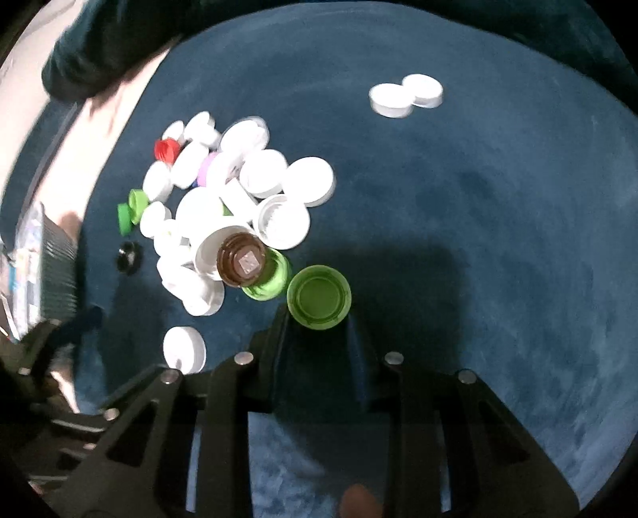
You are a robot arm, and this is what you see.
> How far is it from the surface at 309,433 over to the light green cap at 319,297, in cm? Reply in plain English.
The distance of the surface at 309,433 from the light green cap at 319,297 is about 7.9 cm.
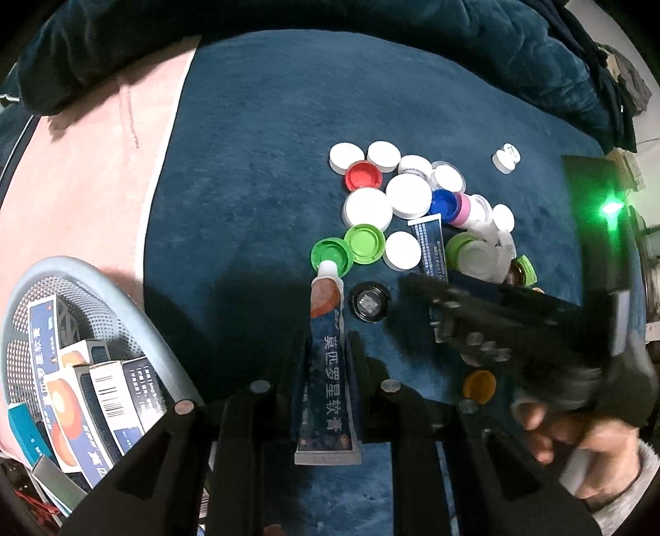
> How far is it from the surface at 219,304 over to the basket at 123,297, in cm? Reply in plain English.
The distance of the surface at 219,304 from the basket at 123,297 is about 8.2 cm.
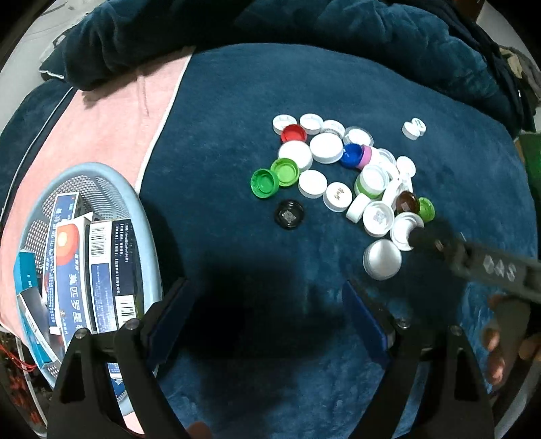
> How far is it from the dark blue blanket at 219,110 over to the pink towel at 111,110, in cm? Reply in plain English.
The distance of the dark blue blanket at 219,110 from the pink towel at 111,110 is about 25.6 cm.
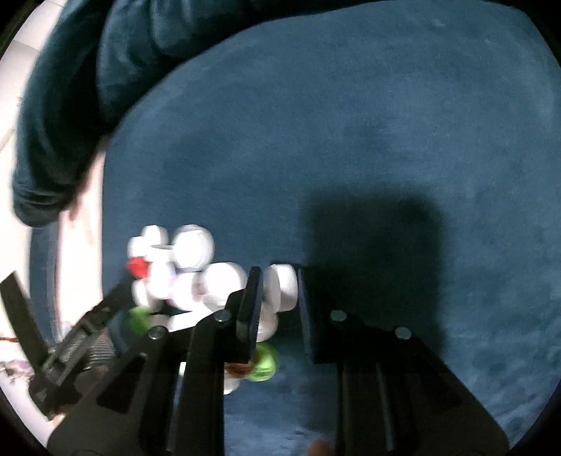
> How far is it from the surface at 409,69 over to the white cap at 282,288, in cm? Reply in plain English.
The distance of the surface at 409,69 from the white cap at 282,288 is about 19.8 cm.
